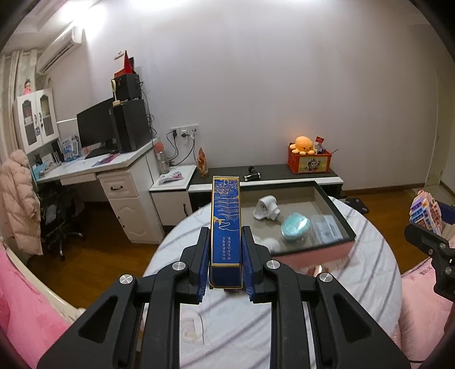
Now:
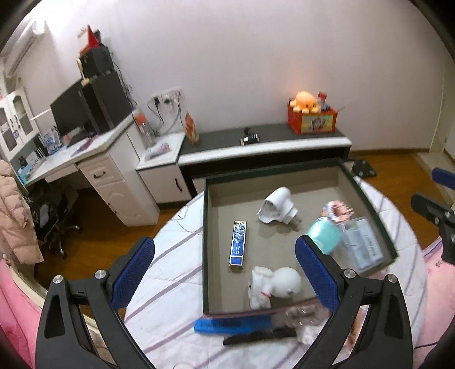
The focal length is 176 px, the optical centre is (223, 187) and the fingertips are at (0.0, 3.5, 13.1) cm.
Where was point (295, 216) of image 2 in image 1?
[278, 214]
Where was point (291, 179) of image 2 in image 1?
[278, 194]
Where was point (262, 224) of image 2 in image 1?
[256, 220]
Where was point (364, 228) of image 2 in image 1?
[330, 221]
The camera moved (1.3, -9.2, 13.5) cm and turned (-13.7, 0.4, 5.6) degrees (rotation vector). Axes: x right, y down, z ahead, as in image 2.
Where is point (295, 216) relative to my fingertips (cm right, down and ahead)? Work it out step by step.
Same point in image 1: (278, 214)
Lens distortion: small
With the camera's turn undone = (278, 214) rotated by (13.7, -0.4, -5.6) degrees = (277, 166)
Parallax in y = 166 − 216 = -50 px
Pixels from centre = 166 − 187 = -21 px
Depth = (focal length × move down − pixels from centre × move ahead) / parallax = (176 × (-9.2) − (-21) × 13.5) / (-50) = (-1619.2 − (-283.5)) / (-50) = -1335.7 / (-50) = 26.7 cm
Right of the camera ≈ 11.8 cm
Down from the camera ≈ 4.9 cm
From the fingertips = (right, down, depth) − fingertips = (11.8, 4.9, 26.7) − (0.0, 3.5, 13.1) = (11.8, 1.4, 13.6) cm
Is that point where the fingertips would close? no
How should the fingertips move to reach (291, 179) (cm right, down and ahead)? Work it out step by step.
Same point in image 1: (278, 194)
Lens distortion: small
With the camera's turn undone = (278, 194) rotated by (13.7, -0.4, -5.6) degrees = (276, 146)
Parallax in y = 146 − 179 = -33 px
Pixels from centre = 146 − 187 = -41 px
Depth = (focal length × move down − pixels from centre × move ahead) / parallax = (176 × (-9.2) − (-41) × 13.5) / (-33) = (-1619.2 − (-553.5)) / (-33) = -1065.7 / (-33) = 32.3 cm
Right of the camera ≈ 13.3 cm
Down from the camera ≈ -1.5 cm
From the fingertips = (right, down, depth) − fingertips = (13.3, -1.5, 32.3) − (0.0, 3.5, 13.1) = (13.3, -5.0, 19.2) cm
Is that point where the fingertips would close? no
